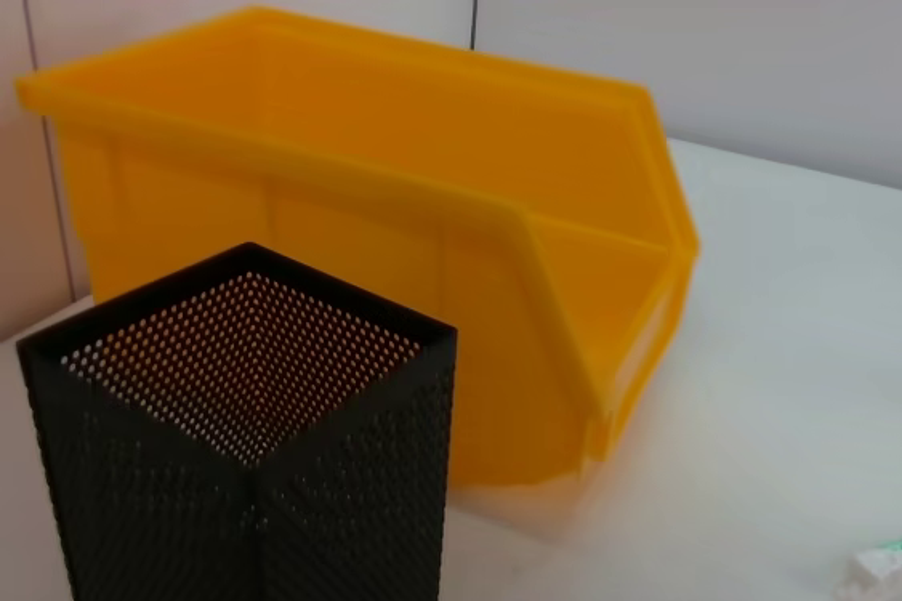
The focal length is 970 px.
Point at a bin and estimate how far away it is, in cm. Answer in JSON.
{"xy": [468, 201], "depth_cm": 28.3}
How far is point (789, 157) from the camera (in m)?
0.686
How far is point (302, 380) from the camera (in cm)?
27.3
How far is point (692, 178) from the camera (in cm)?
64.0
